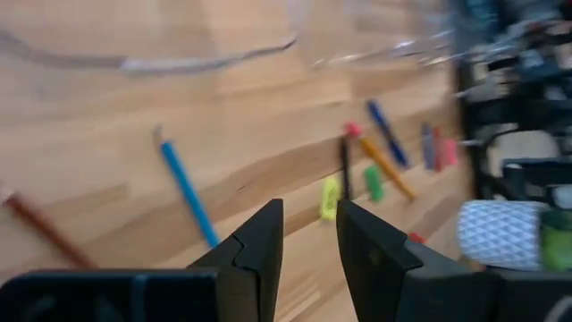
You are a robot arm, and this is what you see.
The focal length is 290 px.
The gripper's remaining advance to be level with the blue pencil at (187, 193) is 13 cm.
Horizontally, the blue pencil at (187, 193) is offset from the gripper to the left.
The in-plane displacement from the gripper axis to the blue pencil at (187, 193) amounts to 10 cm to the left and 5 cm down.
